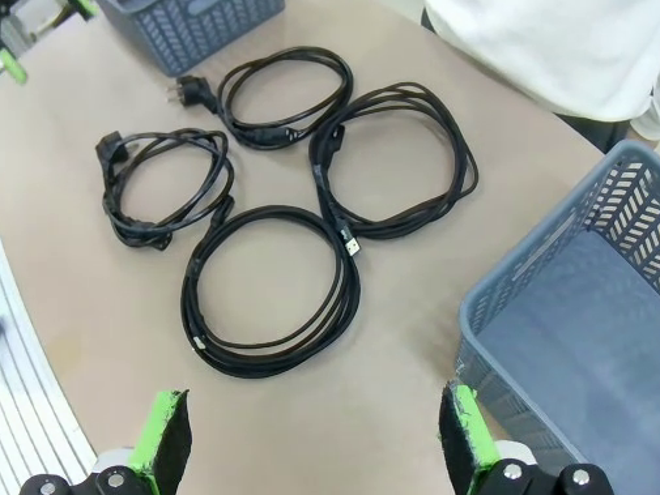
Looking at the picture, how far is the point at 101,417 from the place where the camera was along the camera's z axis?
1.310 ft

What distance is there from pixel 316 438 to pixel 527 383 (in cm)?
18.4

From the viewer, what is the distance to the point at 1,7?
305 millimetres

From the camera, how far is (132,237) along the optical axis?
18.34 inches

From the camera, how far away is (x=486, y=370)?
11.13 inches

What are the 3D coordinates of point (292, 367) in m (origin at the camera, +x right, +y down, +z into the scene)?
(-0.033, 0.104, 0.399)

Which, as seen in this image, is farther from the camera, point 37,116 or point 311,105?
point 37,116

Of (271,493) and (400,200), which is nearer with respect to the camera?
(271,493)

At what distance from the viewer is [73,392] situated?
41.3cm

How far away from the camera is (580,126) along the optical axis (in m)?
0.515

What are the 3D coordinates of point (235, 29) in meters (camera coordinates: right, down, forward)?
(-0.126, -0.298, 0.589)

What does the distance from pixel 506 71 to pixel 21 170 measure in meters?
0.645

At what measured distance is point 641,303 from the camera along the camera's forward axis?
0.376 meters

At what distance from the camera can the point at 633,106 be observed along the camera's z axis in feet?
1.489

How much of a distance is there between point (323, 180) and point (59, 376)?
13.42 inches

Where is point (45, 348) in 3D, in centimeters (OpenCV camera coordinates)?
(-30.8, 10.7, 43.8)

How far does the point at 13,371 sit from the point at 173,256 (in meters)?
0.384

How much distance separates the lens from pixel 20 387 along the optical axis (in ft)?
1.882

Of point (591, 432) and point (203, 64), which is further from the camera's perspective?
point (203, 64)

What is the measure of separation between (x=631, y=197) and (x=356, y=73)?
0.342 m

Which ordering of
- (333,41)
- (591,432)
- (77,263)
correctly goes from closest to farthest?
(591,432), (77,263), (333,41)

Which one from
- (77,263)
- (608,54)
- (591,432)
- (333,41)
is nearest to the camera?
(591,432)

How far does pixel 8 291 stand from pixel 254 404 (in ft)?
1.734
